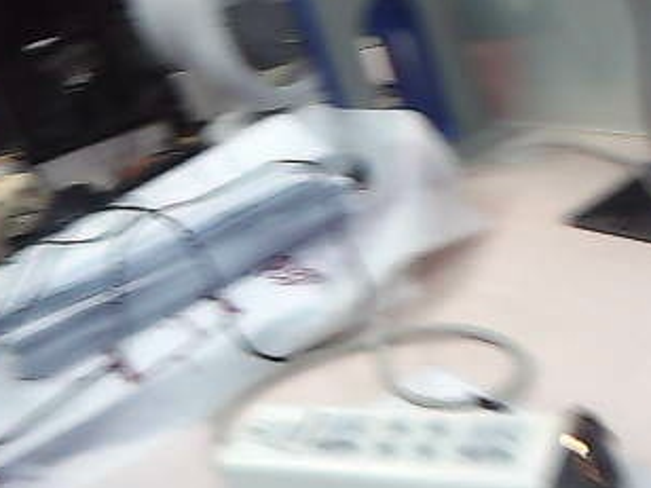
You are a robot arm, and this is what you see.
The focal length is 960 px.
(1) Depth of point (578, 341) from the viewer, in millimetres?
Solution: Roughly 587mm.
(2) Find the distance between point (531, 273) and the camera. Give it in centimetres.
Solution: Point (531, 273) sits about 68.2cm away.
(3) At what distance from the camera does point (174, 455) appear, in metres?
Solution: Roughly 0.628m.
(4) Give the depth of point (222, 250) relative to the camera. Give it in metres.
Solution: I'd say 0.766m.
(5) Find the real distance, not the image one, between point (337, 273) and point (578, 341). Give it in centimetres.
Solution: Around 20.0cm, point to point.
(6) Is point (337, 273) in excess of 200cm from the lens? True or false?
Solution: false
